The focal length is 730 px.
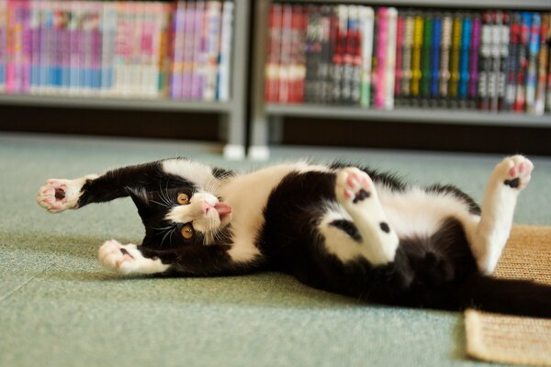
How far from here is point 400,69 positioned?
8.79ft

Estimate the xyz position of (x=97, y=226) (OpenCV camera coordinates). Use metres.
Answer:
(-0.37, 0.09, 1.51)

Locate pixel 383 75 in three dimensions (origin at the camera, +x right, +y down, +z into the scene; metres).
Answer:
(0.39, -0.39, 2.68)

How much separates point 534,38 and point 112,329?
2.22m

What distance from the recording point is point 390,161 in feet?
8.86

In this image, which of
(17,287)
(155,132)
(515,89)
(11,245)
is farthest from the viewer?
(155,132)

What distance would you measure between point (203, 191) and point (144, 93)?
161 centimetres

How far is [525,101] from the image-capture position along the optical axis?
2654mm

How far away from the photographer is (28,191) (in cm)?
191

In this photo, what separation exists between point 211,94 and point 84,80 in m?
0.49

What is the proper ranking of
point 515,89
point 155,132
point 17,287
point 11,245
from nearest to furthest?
point 17,287, point 11,245, point 515,89, point 155,132

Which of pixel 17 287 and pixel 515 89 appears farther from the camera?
pixel 515 89

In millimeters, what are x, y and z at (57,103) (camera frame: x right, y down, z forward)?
(-829, -305, 2779)

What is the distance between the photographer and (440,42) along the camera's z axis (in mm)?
2672

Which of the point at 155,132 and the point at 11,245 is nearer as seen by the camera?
the point at 11,245

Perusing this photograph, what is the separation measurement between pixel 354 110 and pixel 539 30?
72 centimetres

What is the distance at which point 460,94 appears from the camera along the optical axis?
8.79ft

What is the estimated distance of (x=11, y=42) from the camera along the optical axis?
280 cm

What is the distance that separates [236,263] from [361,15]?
1.74 metres

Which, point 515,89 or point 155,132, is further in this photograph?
point 155,132

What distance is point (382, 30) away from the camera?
8.76 feet

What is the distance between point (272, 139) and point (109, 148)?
0.68 metres

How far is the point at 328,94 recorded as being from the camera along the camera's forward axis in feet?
8.86
